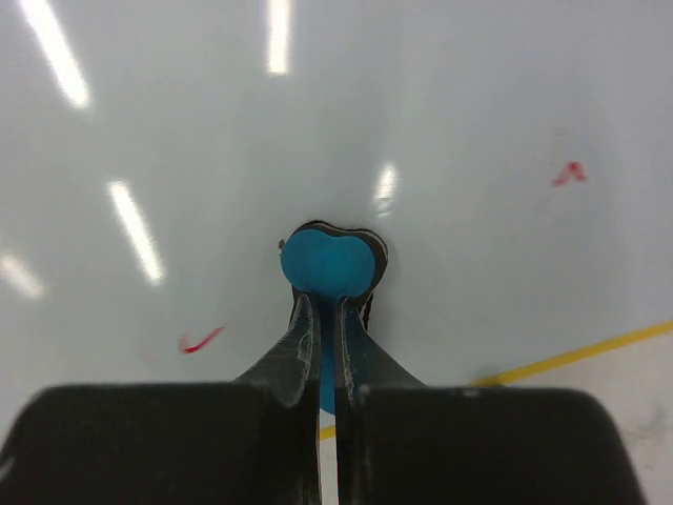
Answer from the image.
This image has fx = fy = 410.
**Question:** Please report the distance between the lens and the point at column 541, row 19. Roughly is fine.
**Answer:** Roughly 0.14m.

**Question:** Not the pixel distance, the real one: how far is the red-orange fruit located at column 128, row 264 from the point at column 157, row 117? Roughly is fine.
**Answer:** There isn't a red-orange fruit in this view.

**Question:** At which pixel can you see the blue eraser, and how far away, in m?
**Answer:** column 329, row 263, 0.14m

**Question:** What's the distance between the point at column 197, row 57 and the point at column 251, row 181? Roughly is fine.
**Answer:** Roughly 0.04m.

